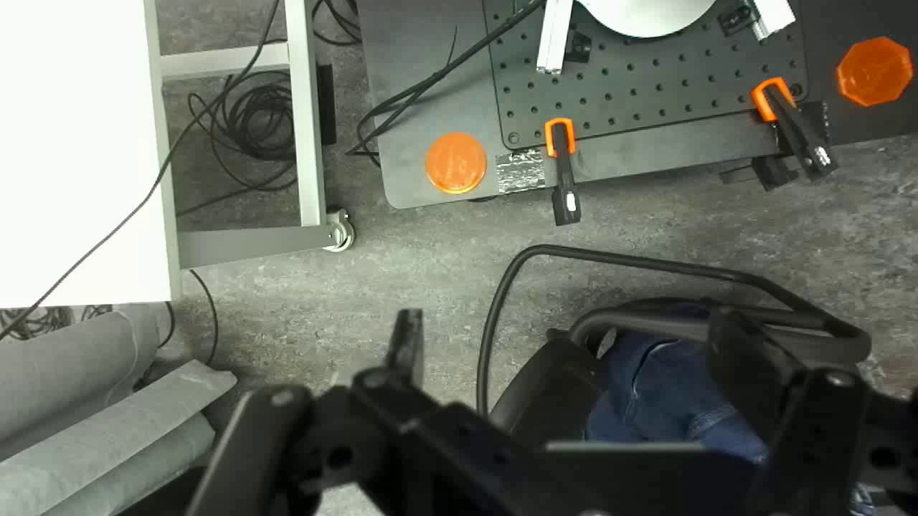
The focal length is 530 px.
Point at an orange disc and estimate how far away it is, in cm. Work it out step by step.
Location: (455, 164)
Edges: (456, 132), (456, 194)
Size in pixels = 194 − 132 = 62 px
Actual size ≈ 7.2 cm
Depth = focal length × actual size / size in pixels = 530 × 7.2 / 62 = 61.5 cm
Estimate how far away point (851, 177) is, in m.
1.210
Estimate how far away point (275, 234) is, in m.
0.982
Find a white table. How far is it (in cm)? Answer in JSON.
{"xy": [85, 158], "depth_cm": 63.8}
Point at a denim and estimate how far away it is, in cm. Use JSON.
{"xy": [668, 388], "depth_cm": 70.9}
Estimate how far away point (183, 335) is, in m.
1.485
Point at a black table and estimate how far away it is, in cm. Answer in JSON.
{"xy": [407, 159], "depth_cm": 62.8}
